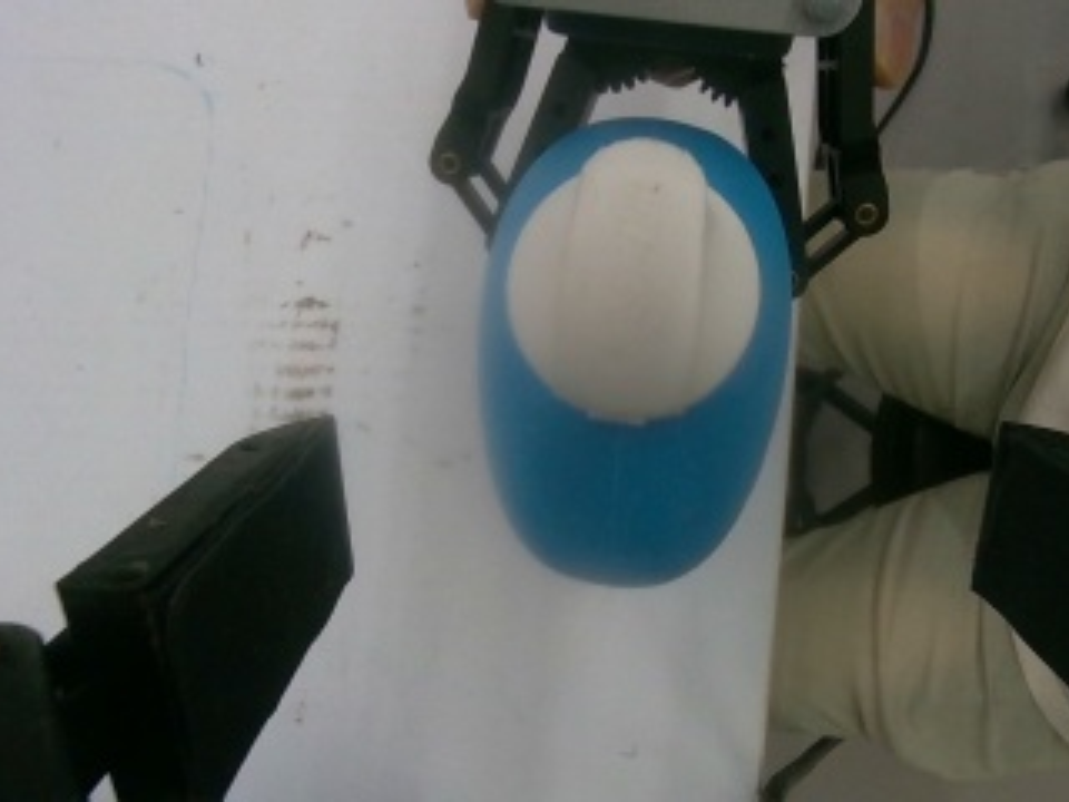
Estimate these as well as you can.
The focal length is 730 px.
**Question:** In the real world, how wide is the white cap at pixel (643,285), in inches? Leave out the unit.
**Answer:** 1.5

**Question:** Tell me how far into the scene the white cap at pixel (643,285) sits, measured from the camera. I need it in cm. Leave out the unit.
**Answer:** 9.8

